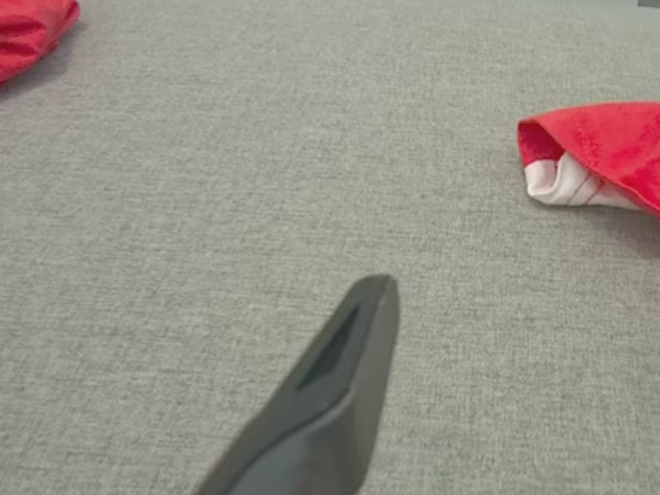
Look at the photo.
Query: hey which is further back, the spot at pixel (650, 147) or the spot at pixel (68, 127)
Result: The spot at pixel (68, 127).
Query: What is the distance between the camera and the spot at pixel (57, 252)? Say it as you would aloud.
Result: Twenty-four centimetres.
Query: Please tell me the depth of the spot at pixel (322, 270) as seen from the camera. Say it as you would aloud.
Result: Twenty-one centimetres.
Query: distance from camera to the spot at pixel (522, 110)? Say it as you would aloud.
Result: Twenty-seven centimetres.
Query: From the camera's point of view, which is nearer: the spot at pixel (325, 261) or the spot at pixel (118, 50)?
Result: The spot at pixel (325, 261).
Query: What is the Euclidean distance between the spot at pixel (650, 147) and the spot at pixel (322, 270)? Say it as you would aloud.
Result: Eleven centimetres.
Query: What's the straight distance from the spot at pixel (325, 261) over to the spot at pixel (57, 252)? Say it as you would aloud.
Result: Eight centimetres.
